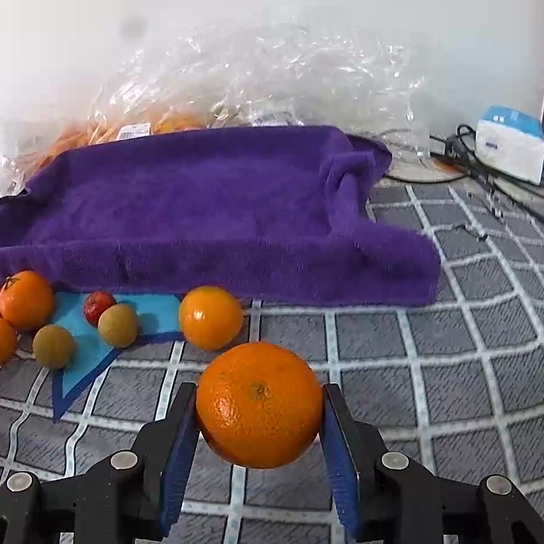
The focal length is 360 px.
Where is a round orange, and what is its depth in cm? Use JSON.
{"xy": [260, 398], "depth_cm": 10.0}
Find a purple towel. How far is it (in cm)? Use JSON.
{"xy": [257, 212], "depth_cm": 27.6}
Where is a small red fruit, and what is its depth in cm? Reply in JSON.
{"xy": [96, 304], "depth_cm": 20.4}
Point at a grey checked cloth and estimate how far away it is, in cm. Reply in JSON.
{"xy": [478, 382], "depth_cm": 15.6}
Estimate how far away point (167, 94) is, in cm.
41.1
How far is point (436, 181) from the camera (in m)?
0.306
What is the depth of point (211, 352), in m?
0.193
